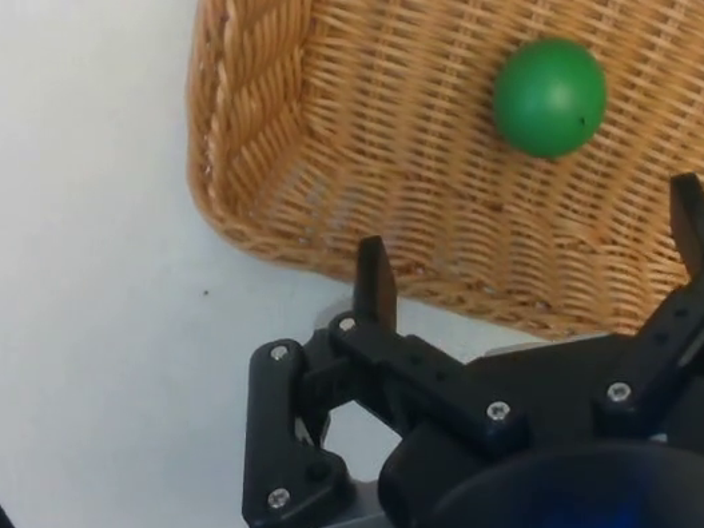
gripper aperture needed for the ball at [549, 99] (m)? Answer: approximately 0.042 metres
